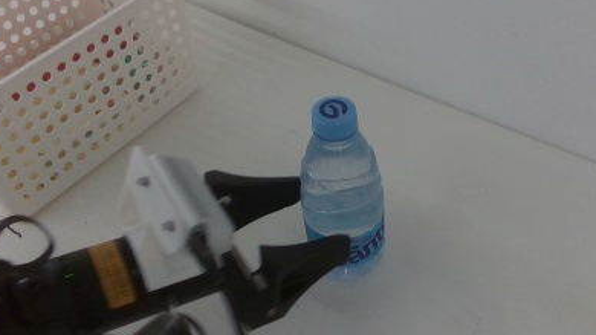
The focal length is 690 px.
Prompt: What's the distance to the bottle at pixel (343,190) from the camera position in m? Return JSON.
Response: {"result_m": 0.498}

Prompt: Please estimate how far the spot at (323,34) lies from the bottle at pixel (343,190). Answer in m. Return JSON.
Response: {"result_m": 0.326}

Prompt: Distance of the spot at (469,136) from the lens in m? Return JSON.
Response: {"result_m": 0.688}

